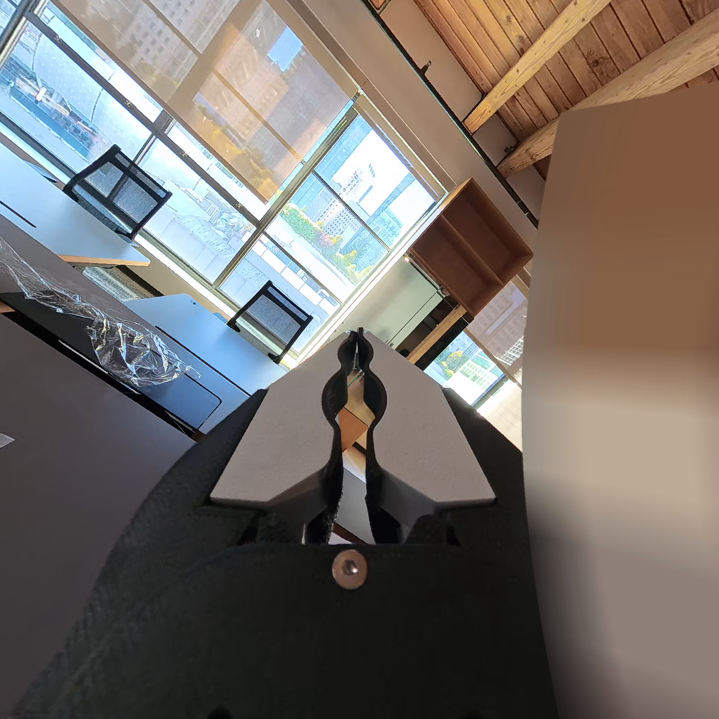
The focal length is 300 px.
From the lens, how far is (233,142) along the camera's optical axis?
2.89m

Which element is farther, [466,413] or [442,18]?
[442,18]

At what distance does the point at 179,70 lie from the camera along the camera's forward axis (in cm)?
271.6

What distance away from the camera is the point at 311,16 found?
2.49 meters

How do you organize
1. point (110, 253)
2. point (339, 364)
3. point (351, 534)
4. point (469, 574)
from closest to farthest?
point (469, 574) < point (339, 364) < point (351, 534) < point (110, 253)

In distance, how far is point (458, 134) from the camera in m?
2.79

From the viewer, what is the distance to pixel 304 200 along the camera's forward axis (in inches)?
124.24

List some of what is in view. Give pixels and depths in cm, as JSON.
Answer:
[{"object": "wooden shelf", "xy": [471, 249], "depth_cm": 283.2}]

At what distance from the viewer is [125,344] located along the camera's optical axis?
39.5 centimetres

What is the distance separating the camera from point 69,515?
223mm

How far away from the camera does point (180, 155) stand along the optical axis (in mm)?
2923

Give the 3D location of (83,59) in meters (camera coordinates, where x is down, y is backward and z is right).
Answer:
(-2.651, -2.668, -2.442)

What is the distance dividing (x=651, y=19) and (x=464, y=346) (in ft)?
8.82

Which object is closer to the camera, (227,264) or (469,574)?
(469,574)

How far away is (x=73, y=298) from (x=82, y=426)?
0.21 meters

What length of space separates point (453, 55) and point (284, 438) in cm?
382.8

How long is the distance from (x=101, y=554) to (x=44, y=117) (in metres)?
4.39

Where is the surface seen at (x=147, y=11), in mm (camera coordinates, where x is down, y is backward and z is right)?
(-2977, -2580, -1811)
